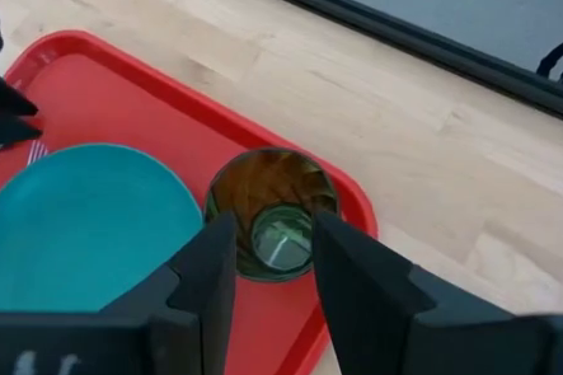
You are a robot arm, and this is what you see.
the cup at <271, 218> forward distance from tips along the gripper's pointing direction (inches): 8.9
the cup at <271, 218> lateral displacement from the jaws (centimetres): 2.4 right
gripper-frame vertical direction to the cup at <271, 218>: down
